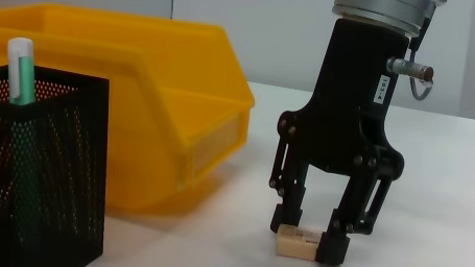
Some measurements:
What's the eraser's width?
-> 0.027 m
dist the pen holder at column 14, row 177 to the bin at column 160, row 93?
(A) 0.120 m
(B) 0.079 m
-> A
